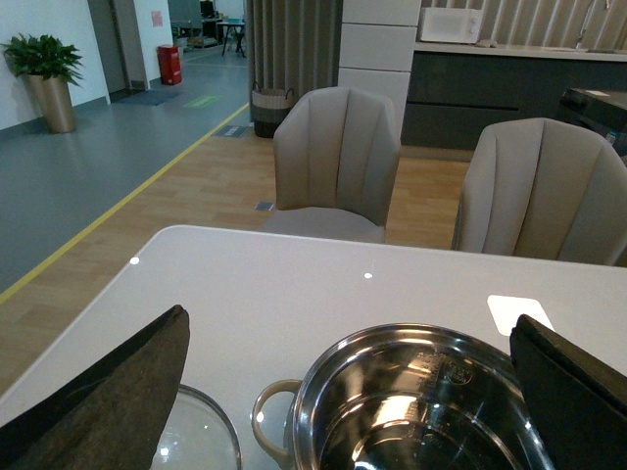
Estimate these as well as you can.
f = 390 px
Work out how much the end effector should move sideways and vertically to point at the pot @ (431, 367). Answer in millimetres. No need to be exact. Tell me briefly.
Just 109 millimetres right and 233 millimetres down.
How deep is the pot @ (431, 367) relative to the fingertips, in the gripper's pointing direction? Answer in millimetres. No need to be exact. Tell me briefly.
Around 194 millimetres forward.
